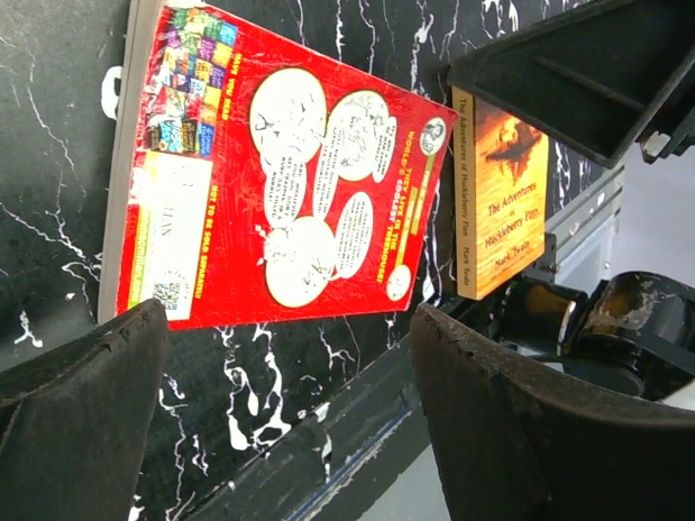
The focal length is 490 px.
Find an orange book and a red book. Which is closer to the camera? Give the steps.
Orange book: pixel (500, 145), depth ≈ 35.1 cm
Red book: pixel (281, 151), depth ≈ 21.9 cm
Compare the depths: 21.9 < 35.1
Closer to the camera: red book
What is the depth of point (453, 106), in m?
0.333
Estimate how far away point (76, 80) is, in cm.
17.6
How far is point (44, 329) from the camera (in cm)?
18.6
